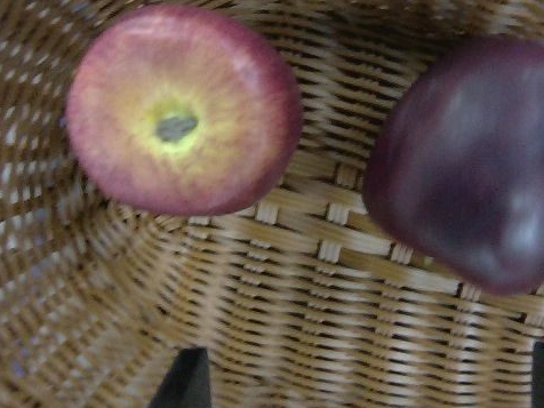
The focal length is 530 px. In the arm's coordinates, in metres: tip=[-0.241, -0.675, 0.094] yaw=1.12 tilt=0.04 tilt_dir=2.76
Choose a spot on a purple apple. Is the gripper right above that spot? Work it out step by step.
Purple apple: at (184, 109)
Going straight down, the gripper lands at: (358, 292)
Offset right in the image ~ -0.053 m
Offset up in the image ~ 0.077 m
Image right, in the arm's axes = (cos(yaw), sin(yaw)) = (cos(1.12), sin(1.12)) = (0.436, 0.900)
Image up, in the arm's axes = (-sin(yaw), cos(yaw)) = (-0.900, 0.436)
Move = offset right * image right + offset up * image up = -0.053 * (0.436, 0.900) + 0.077 * (-0.900, 0.436) = (-0.092, -0.014) m
Target = tip + move = (-0.241, -0.675) + (-0.092, -0.014) = (-0.333, -0.689) m
Length of the move = sqrt((-0.092)**2 + (-0.014)**2) = 0.093 m
Lined up (within 0.02 m)? 0.093 >= 0.02, so no
